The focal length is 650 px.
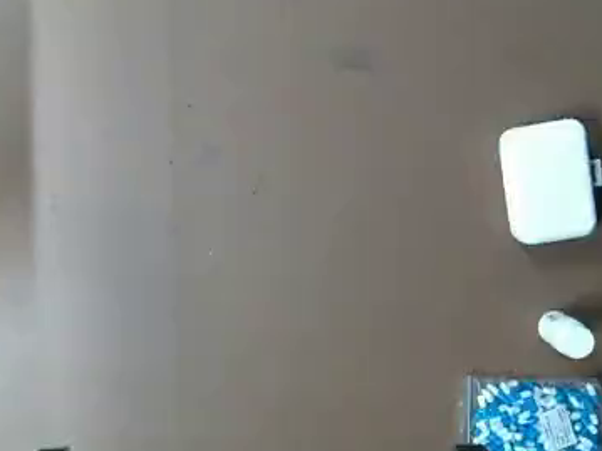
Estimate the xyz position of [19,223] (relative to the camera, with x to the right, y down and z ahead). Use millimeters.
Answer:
(-270, -1, 623)

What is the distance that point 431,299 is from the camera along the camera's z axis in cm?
62.9

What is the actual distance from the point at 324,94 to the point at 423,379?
29.3 centimetres

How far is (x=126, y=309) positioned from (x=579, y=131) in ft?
1.493

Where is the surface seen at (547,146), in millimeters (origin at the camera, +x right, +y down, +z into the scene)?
(223, -71, 585)

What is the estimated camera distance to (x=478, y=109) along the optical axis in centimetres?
61.1

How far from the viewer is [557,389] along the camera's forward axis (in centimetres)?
63.0

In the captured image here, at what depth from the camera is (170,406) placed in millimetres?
641

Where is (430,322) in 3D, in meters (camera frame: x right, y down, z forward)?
(0.126, 0.095, 0.632)

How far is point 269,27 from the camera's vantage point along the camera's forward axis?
605 millimetres

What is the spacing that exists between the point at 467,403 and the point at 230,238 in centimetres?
28.2

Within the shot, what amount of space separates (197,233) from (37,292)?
166 mm

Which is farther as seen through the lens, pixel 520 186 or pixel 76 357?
pixel 76 357

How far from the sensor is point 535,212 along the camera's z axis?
59.1 centimetres

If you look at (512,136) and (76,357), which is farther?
(76,357)

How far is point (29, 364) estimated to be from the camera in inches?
25.08

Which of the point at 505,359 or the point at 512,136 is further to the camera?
the point at 505,359

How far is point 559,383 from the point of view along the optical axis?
63.1 cm

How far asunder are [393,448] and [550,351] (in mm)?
183

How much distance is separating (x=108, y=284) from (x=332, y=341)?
0.737 feet

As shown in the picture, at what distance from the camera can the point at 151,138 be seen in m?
0.615
